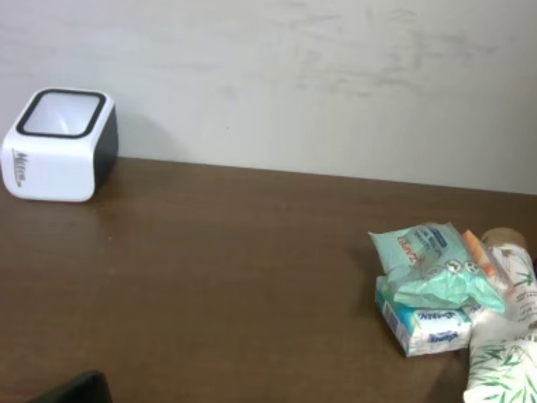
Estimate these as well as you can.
I want to know the distance between the gripper fingertips and the packet at x=436, y=279.
10.0 in
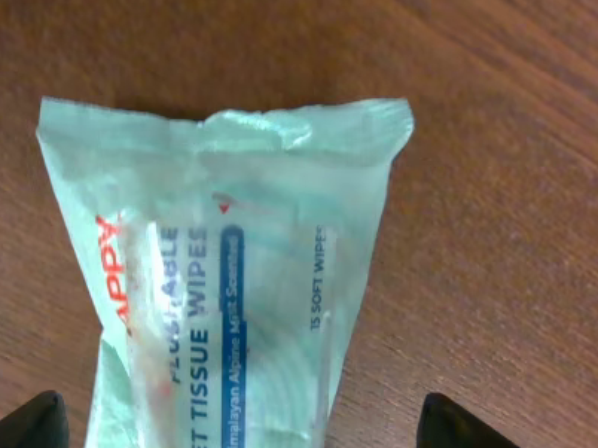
I want to know the distance between the gripper fingertips and the packet.
0.7 in
